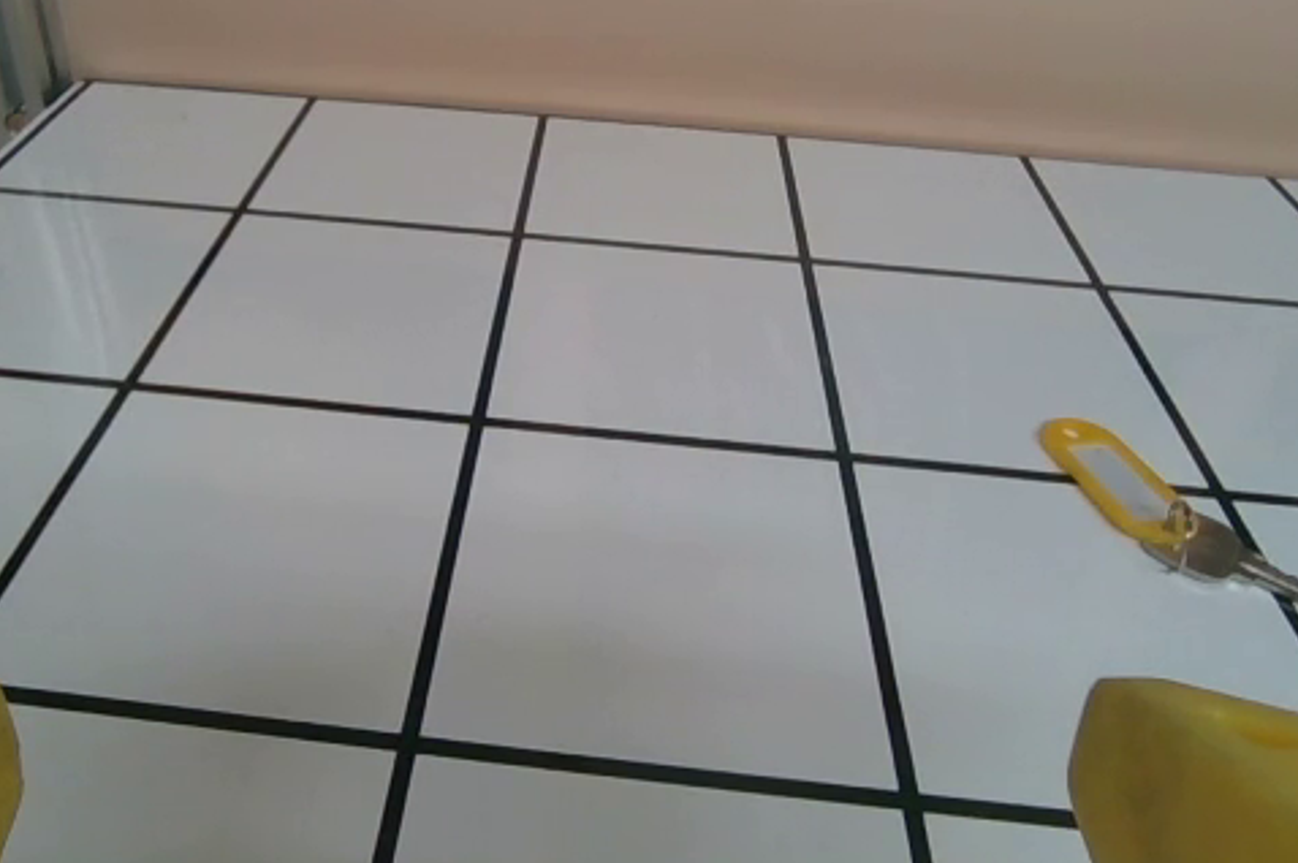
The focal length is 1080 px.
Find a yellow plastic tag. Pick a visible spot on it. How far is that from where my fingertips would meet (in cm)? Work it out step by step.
Where the fingertips would meet: pixel (545, 728), depth ≈ 9.4 cm
Yellow plastic tag: pixel (1087, 451), depth ≈ 29.3 cm
Forward = object depth - fingertip depth = 29.3 - 9.4 = 19.9 cm
Right of the fingertips ≈ 15.2 cm
Down from the fingertips ≈ -0.3 cm
Total distance = √(forward² + right² + down²) = √(19.9² + 15.2² + (-0.3)²) = 25.0 cm
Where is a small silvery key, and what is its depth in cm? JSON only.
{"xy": [1207, 549], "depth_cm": 26.4}
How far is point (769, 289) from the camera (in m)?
0.356
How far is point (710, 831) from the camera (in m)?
0.203
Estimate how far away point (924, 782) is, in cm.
21.3
